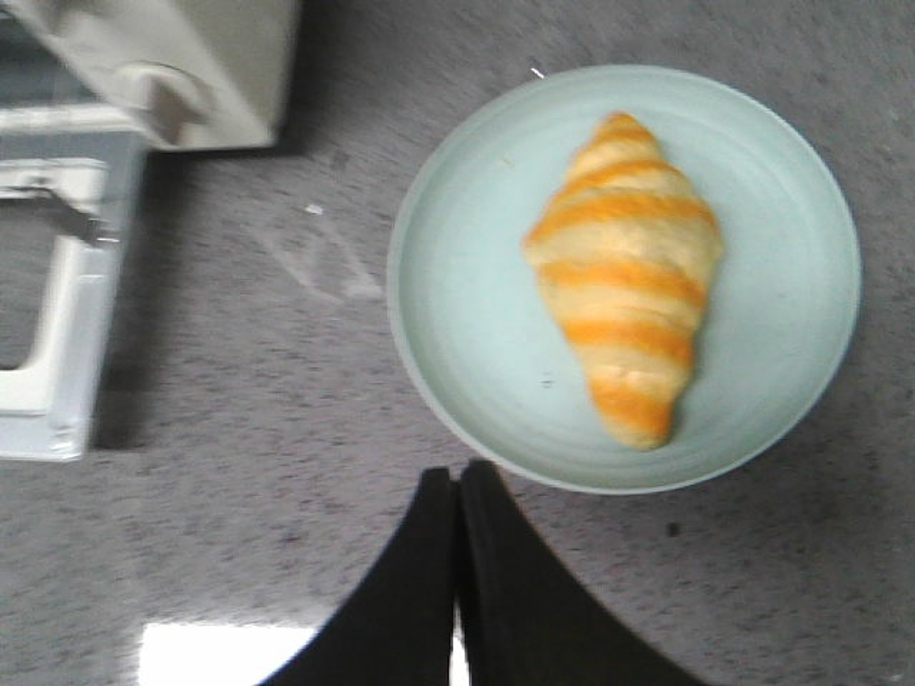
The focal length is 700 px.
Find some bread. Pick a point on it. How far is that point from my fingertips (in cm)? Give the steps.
Where the fingertips would meet: at (467, 518), depth ≈ 11.7 cm
Bread: at (624, 243), depth ≈ 29.1 cm
Ahead = object depth − fingertip depth = 29.1 − 11.7 = 17.4 cm
Right of the fingertips ≈ 6.6 cm
Down from the fingertips ≈ -6.7 cm
Distance = √(ahead² + right² + down²) = √(17.4² + 6.6² + (-6.7)²) = 19.8 cm
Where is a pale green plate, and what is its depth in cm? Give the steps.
Location: (488, 358)
Opposite edges: (389, 279), (859, 279)
Apparent span = 859 − 389 = 470 px
Real span ≈ 20.3 cm
Depth = focal length × real span ÷ apparent span = 700 × 20.3 ÷ 470 = 30.2 cm
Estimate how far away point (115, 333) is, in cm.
37.2
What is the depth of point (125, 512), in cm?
34.1
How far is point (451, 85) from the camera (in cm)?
38.7
